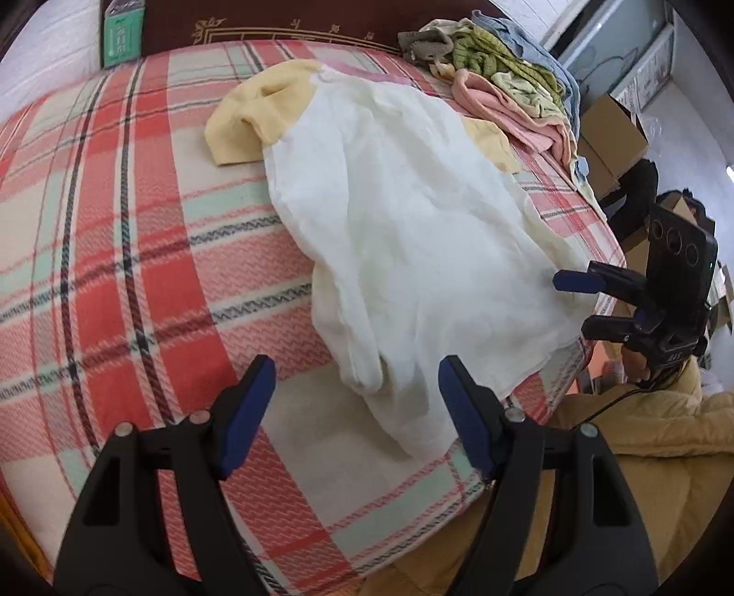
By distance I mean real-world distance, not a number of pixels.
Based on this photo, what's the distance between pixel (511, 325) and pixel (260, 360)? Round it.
17 centimeters.
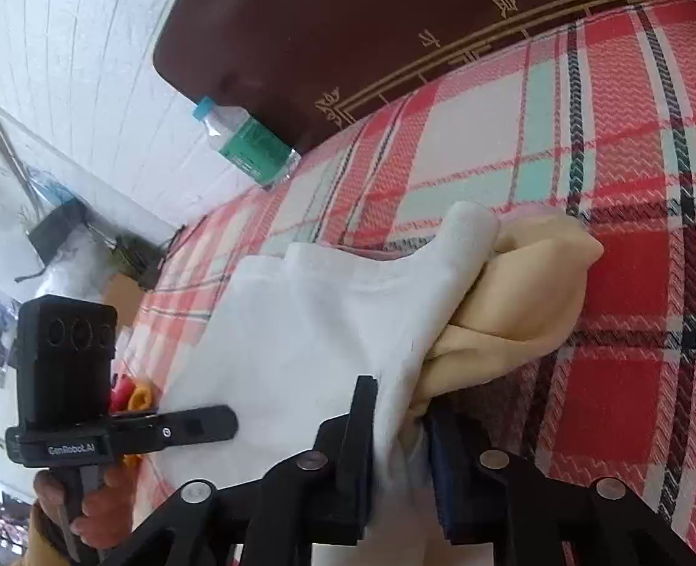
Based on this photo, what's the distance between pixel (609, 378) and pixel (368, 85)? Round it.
32 centimeters.
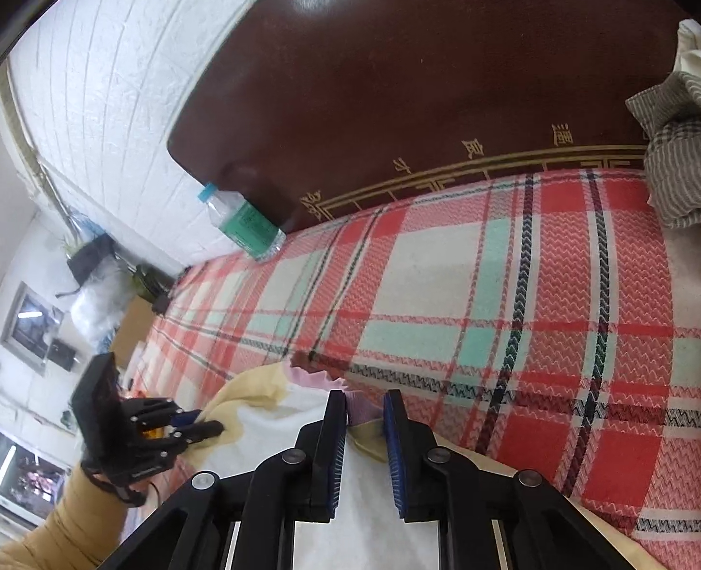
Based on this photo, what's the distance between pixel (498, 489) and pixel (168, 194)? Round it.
67 centimeters.
